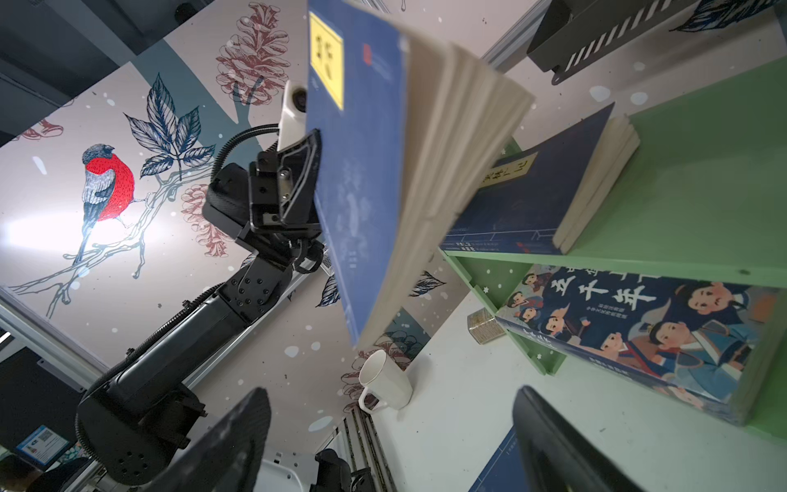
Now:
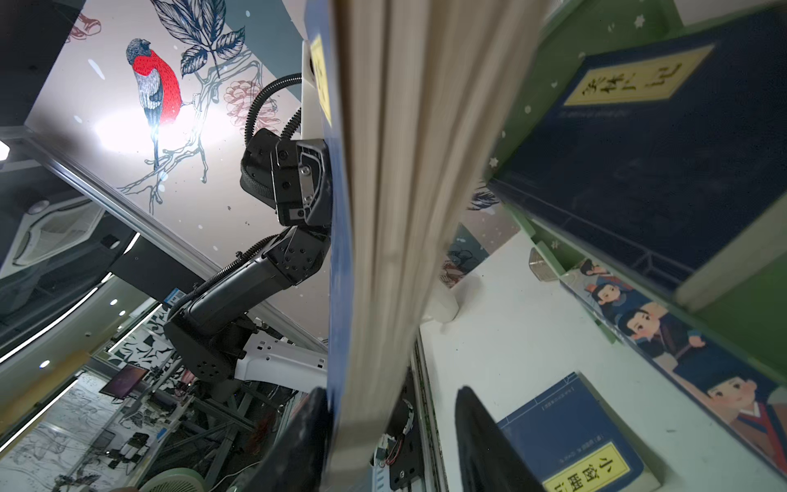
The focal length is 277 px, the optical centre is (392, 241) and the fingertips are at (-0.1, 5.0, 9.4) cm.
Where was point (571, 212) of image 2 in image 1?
[494, 231]
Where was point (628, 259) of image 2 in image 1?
[528, 237]
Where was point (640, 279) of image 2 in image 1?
[538, 244]
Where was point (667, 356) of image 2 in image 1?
[573, 337]
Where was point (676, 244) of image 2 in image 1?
[547, 223]
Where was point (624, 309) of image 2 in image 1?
[542, 319]
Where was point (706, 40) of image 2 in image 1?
[534, 150]
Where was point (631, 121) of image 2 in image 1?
[512, 187]
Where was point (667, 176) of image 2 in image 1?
[535, 200]
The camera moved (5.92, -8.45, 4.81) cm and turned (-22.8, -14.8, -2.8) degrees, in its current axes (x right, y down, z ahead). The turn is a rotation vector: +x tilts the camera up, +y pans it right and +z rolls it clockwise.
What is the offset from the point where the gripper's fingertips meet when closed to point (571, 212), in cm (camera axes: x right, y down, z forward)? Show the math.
Match in image 1: (494, 231)
Lens distortion: small
With the camera's turn undone = (494, 231) rotated by (22.8, 14.8, 2.8) degrees = (608, 109)
Disparity in y = 109 - 212 = -103 px
Pixels from centre = 109 - 241 = -132 px
Depth = (focal length * move down - pixels from centre * move ahead) / disparity = (277 * (-8.45) - (-132) * 4.81) / (-103) = (-2340.65 - (-634.92)) / (-103) = -1705.73 / (-103) = 16.6 cm
Right of the camera = (x - centre x) * depth / focal length = (571 - 392) * 16.6 / 277 = 10.7 cm
Down from the camera = (y - centre y) * depth / focal length = (212 - 241) * 16.6 / 277 = -1.7 cm
Offset = (right, down, depth) - fingertips = (10.7, -1.7, 16.6) - (-0.1, 5.0, 9.4) = (10.8, -6.7, 7.2) cm
Between the fingers? no
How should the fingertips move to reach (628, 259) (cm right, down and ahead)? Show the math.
Match in image 1: (528, 237)
Lens distortion: small
With the camera's turn undone = (528, 237) rotated by (22.8, 14.8, 2.8) degrees = (657, 117)
Disparity in y = 117 - 259 = -142 px
Pixels from centre = 117 - 241 = -124 px
Depth = (focal length * move down - pixels from centre * move ahead) / disparity = (277 * (-8.45) - (-124) * 4.81) / (-142) = (-2340.65 - (-596.44)) / (-142) = -1744.21 / (-142) = 12.3 cm
Right of the camera = (x - centre x) * depth / focal length = (628 - 392) * 12.3 / 277 = 10.5 cm
Down from the camera = (y - centre y) * depth / focal length = (259 - 241) * 12.3 / 277 = 0.8 cm
Offset = (right, down, depth) - fingertips = (10.5, 0.8, 12.3) - (-0.1, 5.0, 9.4) = (10.6, -4.2, 2.9) cm
Between the fingers? no
